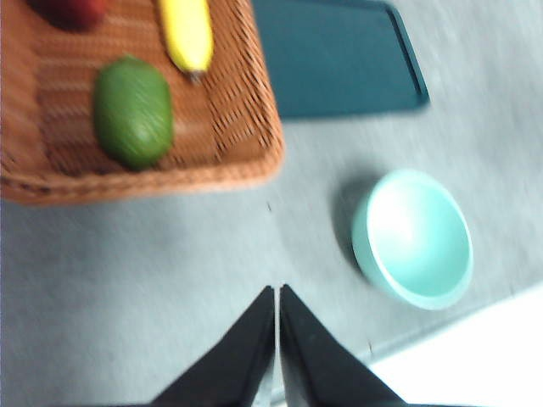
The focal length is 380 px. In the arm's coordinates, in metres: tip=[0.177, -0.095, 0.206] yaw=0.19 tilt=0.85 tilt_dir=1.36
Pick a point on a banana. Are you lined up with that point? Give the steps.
Banana: at (188, 35)
Spot straight below the gripper: (175, 338)
Gap right in the image ≈ -0.021 m, after correcting for the viewing angle (in raw pixels, the point is right of the landing spot)
Gap up in the image ≈ 0.230 m
Image right, in the arm's axes = (cos(yaw), sin(yaw)) = (cos(0.19), sin(0.19)) = (0.982, 0.189)
Image up, in the arm's axes = (-sin(yaw), cos(yaw)) = (-0.189, 0.982)
Move = gap right · image right + gap up · image up = -0.021 · (0.982, 0.189) + 0.230 · (-0.189, 0.982) = (-0.064, 0.222) m
New position = tip + move = (0.177, -0.095) + (-0.064, 0.222) = (0.113, 0.127) m
Distance to move = √((-0.064)² + 0.222²) = 0.231 m
Lined up (within 0.02 m)? 0.231 ≥ 0.02, so no
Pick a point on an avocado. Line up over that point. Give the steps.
Avocado: at (133, 112)
Spot straight below the gripper: (175, 338)
Gap right in the image ≈ -0.053 m
Gap up in the image ≈ 0.139 m
Image right, in the arm's axes = (cos(yaw), sin(yaw)) = (cos(0.19), sin(0.19)) = (0.982, 0.189)
Image up, in the arm's axes = (-sin(yaw), cos(yaw)) = (-0.189, 0.982)
Move = gap right · image right + gap up · image up = -0.053 · (0.982, 0.189) + 0.139 · (-0.189, 0.982) = (-0.078, 0.126) m
New position = tip + move = (0.177, -0.095) + (-0.078, 0.126) = (0.099, 0.031) m
Distance to move = √((-0.078)² + 0.126²) = 0.148 m
Lined up before moving (within 0.02 m)? 0.148 ≥ 0.02, so no
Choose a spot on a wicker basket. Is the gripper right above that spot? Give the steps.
Wicker basket: at (169, 175)
Spot straight below the gripper: (175, 338)
Gap right in the image ≈ -0.024 m
Gap up in the image ≈ 0.100 m
Image right, in the arm's axes = (cos(yaw), sin(yaw)) = (cos(0.19), sin(0.19)) = (0.982, 0.189)
Image up, in the arm's axes = (-sin(yaw), cos(yaw)) = (-0.189, 0.982)
Move = gap right · image right + gap up · image up = -0.024 · (0.982, 0.189) + 0.100 · (-0.189, 0.982) = (-0.042, 0.094) m
New position = tip + move = (0.177, -0.095) + (-0.042, 0.094) = (0.135, -0.001) m
Distance to move = √((-0.042)² + 0.094²) = 0.103 m
Lined up (within 0.02 m)? 0.103 ≥ 0.02, so no
